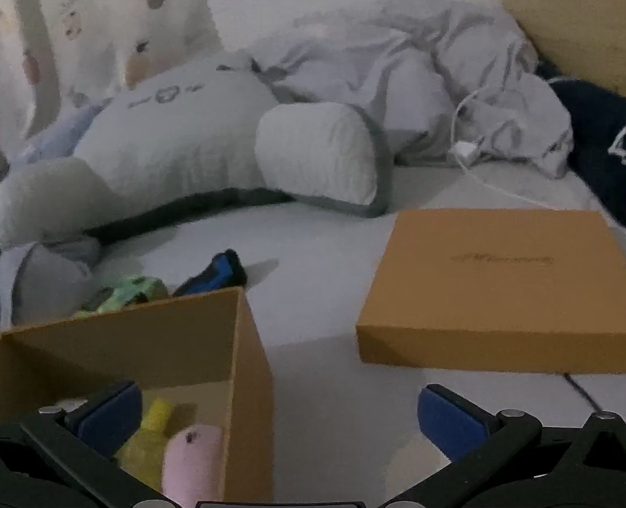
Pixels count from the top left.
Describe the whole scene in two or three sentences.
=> The view shows a bed with pale sheets, a large plush toy with a sleepy face and rumpled grey bedding at the back. Two brown boxes sit in front, an open one on the left with small items in it and a closed one on the right. Black gripper parts with blue pads reach in from the bottom edge.
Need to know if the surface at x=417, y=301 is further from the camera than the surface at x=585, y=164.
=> No
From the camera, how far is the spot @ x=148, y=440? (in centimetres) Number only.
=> 33.6
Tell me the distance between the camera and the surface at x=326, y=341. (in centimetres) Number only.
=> 45.0
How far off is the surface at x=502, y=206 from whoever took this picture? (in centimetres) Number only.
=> 64.4
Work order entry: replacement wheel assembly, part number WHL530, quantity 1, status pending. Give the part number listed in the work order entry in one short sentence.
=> The part number is WHL530.
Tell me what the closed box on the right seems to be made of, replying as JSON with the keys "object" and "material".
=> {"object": "closed box", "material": "cardboard"}
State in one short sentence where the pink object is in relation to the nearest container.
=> The pink object is inside the open box on the left.
